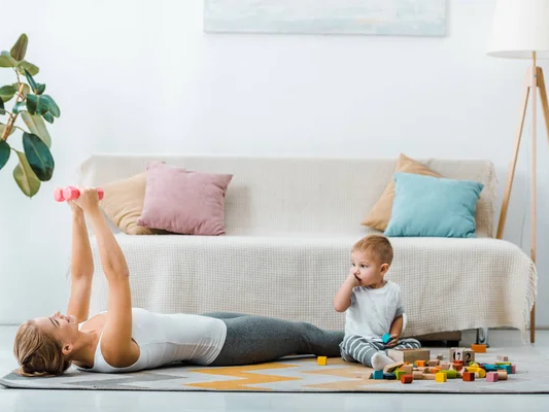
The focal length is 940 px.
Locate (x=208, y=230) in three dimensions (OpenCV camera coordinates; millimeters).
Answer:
(-310, 114, 4432)

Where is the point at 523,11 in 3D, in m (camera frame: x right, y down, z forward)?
(1.21, -0.94, 4.55)

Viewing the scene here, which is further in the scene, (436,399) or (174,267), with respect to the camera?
(174,267)

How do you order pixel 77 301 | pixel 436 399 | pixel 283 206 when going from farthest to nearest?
1. pixel 283 206
2. pixel 77 301
3. pixel 436 399

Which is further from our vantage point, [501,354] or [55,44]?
[55,44]

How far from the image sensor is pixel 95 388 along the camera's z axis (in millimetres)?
2865

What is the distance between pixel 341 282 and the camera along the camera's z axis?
403 cm

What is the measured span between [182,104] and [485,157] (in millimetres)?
1631

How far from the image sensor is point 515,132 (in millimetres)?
4983

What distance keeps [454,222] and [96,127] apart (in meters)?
1.93

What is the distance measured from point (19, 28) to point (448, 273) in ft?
8.46

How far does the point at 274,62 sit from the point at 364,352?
2.05 meters

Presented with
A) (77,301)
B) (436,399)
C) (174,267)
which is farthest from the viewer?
(174,267)

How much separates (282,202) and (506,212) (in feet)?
3.66

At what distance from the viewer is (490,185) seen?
187 inches

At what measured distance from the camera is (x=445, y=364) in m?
3.31

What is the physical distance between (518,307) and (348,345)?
2.99 ft

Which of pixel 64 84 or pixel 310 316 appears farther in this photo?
pixel 64 84

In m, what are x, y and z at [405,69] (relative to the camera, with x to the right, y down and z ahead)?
(0.69, -0.72, 5.00)

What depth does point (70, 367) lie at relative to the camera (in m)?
3.34

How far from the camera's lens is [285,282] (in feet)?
13.2

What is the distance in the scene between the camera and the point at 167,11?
4.98 meters

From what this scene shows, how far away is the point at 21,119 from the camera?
195 inches
